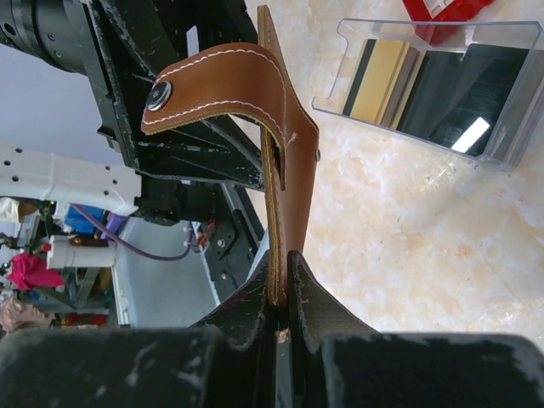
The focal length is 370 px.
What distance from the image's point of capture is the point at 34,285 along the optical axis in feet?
8.948

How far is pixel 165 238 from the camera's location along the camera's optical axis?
2.659ft

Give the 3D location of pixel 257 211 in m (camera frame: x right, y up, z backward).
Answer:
(-0.022, -0.011, -0.562)

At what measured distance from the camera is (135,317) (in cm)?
90.3

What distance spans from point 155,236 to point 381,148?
24.35 inches

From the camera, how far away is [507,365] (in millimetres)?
30

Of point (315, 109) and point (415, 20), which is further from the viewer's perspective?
point (315, 109)

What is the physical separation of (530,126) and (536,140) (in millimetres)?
12

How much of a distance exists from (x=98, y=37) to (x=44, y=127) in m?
0.737

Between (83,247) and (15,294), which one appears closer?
(83,247)

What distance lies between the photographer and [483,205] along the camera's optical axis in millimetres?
297

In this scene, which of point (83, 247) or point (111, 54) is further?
point (83, 247)

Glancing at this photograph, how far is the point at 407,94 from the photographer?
14.22 inches

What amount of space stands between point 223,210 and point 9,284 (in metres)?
3.241

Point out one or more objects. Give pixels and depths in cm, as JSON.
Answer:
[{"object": "black card", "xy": [461, 103], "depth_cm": 29.4}, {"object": "snap strap", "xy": [215, 81], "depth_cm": 9.8}, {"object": "tan card", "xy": [383, 81], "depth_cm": 36.1}]

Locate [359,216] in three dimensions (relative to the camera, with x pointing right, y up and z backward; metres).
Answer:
(0.098, -0.014, -0.402)

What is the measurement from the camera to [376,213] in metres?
0.386

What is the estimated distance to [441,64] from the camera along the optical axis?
33.4 cm
